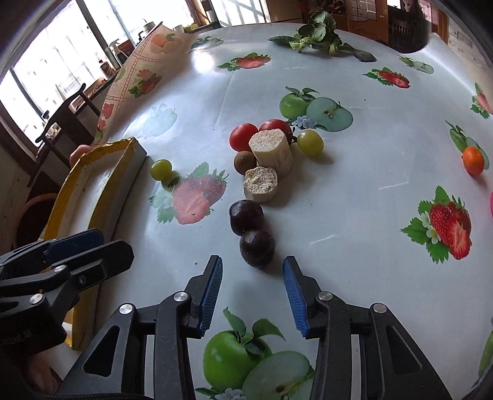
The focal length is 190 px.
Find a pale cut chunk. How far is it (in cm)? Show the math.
Pixel: (269, 146)
Endpoints: (258, 161), (289, 144)
Size in pixels = √((289 − 258)² + (161 − 144)²) = 35 px
True size ≈ 3.0 cm
Depth = focal length × true size / size in pixels = 190 × 3.0 / 35 = 16.3 cm
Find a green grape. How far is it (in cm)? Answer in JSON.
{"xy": [310, 143], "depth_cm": 16.1}
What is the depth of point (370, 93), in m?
0.190
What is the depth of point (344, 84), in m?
0.204
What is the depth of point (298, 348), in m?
0.097
